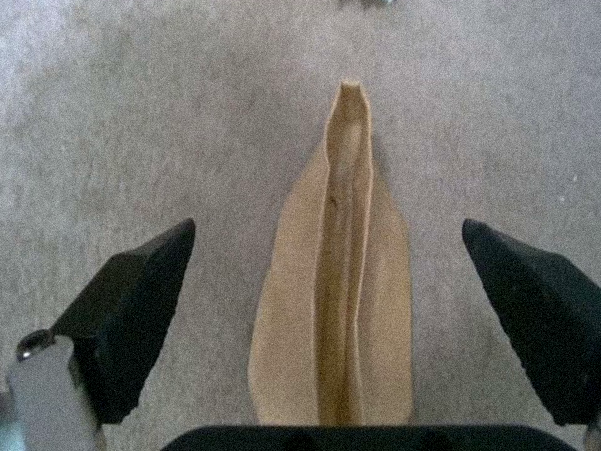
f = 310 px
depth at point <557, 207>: 0.224 m
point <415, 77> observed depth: 0.267 m
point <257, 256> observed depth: 0.224 m
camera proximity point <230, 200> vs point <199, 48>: point <230, 200>
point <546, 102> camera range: 0.253 m
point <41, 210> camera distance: 0.241 m
